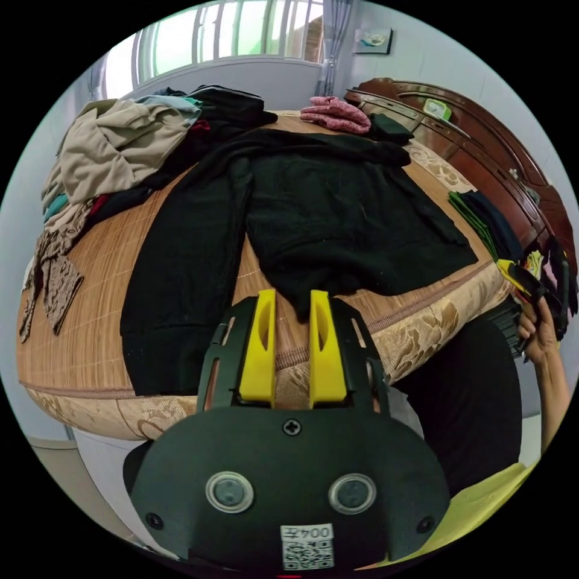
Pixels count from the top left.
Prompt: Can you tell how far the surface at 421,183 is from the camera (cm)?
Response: 48.2 cm.

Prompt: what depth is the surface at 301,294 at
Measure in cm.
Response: 20.1 cm.

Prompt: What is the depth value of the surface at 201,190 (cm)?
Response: 29.6 cm.

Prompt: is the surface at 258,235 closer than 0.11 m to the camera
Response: No.

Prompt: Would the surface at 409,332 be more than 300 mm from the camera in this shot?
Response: No.

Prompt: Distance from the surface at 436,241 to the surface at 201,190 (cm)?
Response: 53.1 cm.

